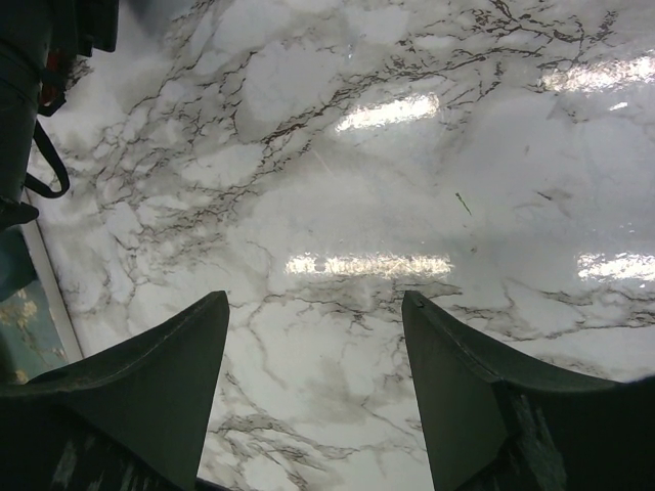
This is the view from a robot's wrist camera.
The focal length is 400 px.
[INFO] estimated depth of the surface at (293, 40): 8.8 inches
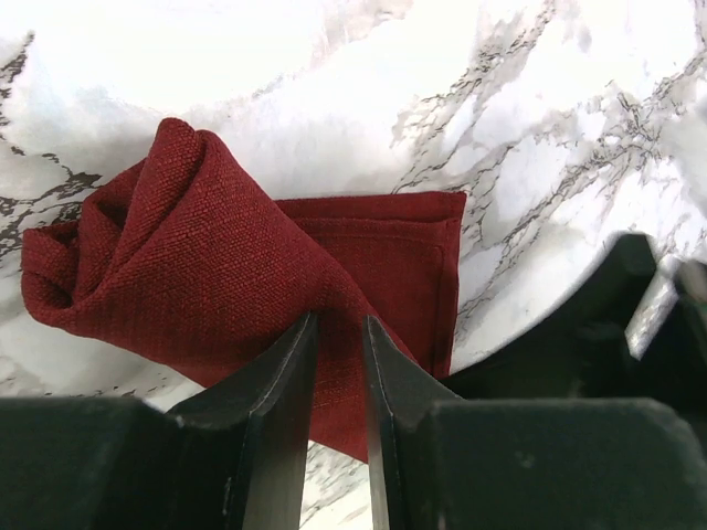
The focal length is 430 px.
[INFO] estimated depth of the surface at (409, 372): 3.7 inches
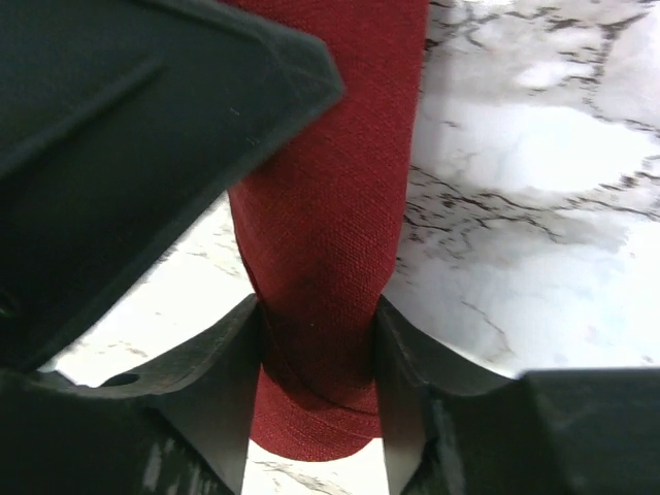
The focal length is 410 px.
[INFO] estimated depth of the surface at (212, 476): 3.3 inches
